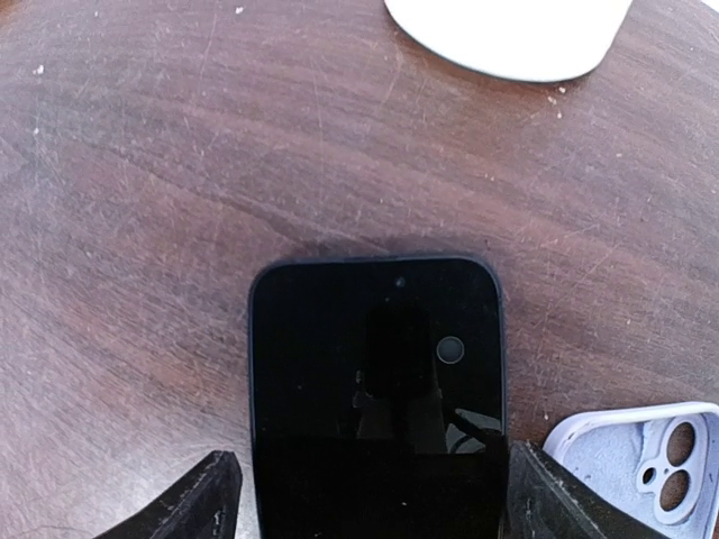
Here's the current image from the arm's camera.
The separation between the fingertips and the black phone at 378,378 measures 1.0 inches.
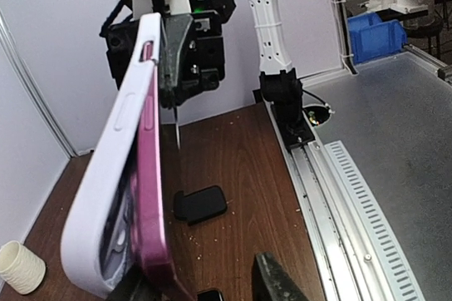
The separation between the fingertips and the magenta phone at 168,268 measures 1.3 inches.
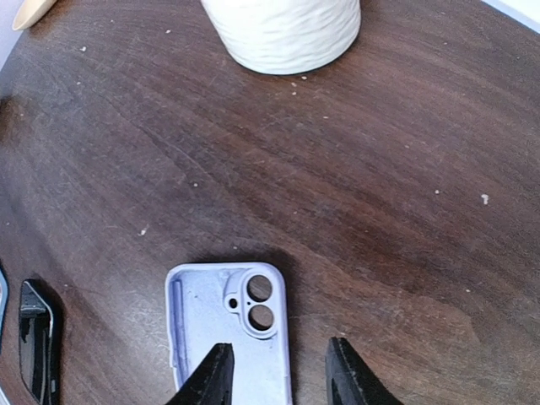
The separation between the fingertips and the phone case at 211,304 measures 3.3 inches.
